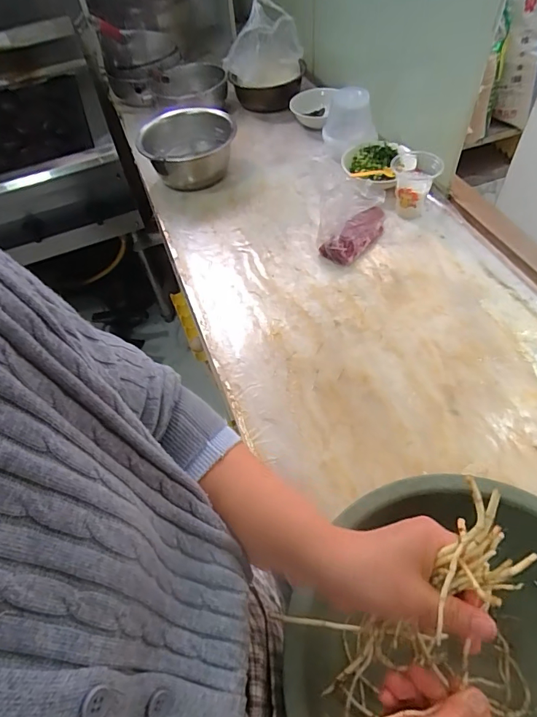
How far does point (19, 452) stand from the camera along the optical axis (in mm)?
194

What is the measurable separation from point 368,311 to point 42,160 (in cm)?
100.6

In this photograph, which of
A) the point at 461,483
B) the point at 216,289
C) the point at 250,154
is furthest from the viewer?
the point at 250,154

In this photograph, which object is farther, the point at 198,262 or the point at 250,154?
the point at 250,154

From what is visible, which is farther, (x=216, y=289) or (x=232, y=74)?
(x=232, y=74)

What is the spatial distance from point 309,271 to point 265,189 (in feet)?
0.871

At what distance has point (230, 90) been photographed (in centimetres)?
114.3

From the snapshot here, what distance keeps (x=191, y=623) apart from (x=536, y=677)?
0.367 meters

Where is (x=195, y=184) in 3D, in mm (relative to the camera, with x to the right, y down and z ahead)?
(-159, -376, 949)

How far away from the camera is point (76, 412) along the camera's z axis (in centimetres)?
23.7

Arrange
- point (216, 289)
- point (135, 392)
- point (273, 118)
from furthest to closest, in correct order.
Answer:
point (273, 118) > point (216, 289) > point (135, 392)

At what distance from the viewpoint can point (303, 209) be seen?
2.868 ft

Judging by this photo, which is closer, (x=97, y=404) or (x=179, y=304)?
(x=97, y=404)

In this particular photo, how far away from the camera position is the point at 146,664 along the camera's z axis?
0.243 metres

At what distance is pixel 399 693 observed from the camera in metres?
0.293

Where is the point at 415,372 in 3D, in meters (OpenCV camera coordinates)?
(0.212, 0.020, 0.633)

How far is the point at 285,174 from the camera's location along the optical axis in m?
0.940

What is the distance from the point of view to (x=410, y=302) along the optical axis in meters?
0.698

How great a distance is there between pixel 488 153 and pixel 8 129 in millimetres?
1719

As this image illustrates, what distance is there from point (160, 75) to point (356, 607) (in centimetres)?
125.1

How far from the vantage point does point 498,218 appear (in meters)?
0.780

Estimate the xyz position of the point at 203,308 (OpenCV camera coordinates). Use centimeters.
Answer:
(-11.1, -8.4, 74.4)
